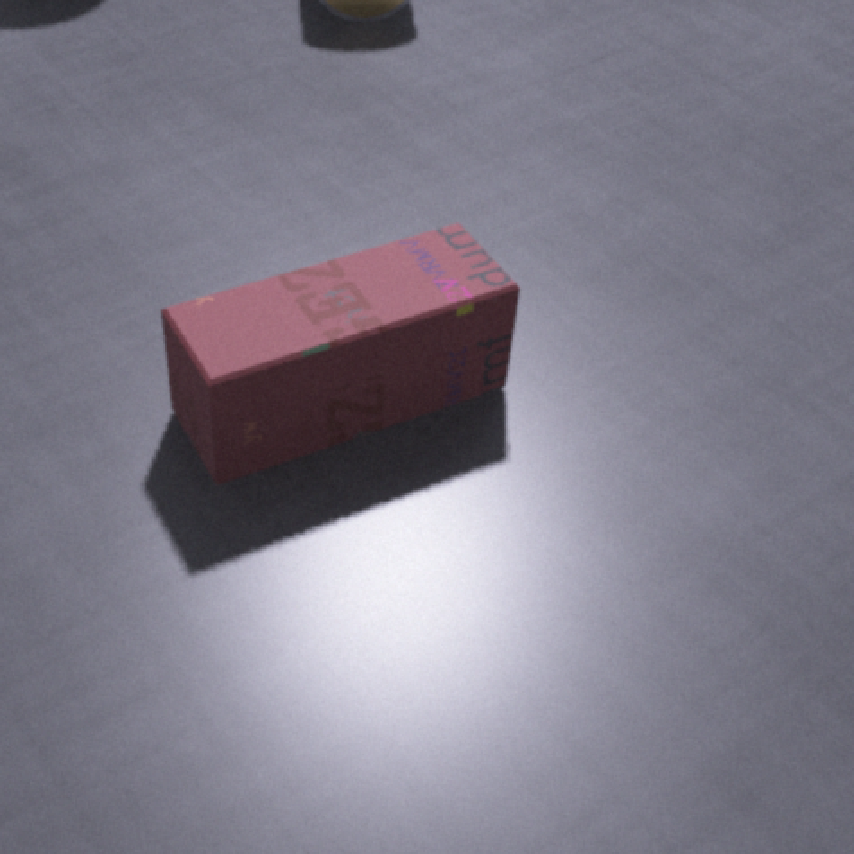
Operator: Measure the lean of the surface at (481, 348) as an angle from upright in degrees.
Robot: About 0°
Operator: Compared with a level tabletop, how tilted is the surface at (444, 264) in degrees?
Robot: About 0°
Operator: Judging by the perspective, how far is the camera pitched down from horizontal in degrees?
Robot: About 44°
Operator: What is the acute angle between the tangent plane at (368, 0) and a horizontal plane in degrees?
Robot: About 90°
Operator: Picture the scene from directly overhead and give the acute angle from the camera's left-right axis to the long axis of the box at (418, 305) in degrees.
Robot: About 29°
